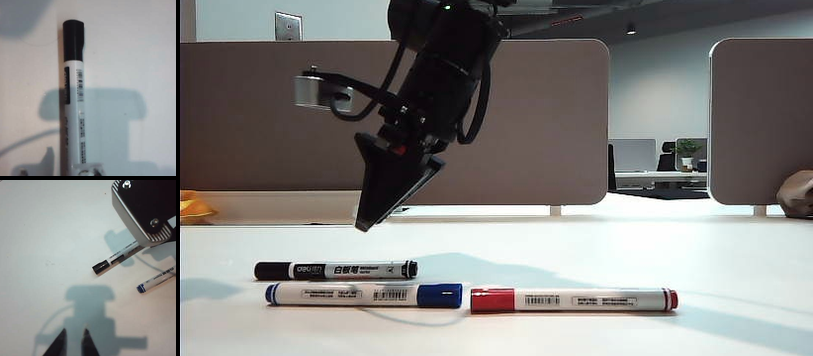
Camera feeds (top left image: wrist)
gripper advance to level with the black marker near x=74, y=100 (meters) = 0.065
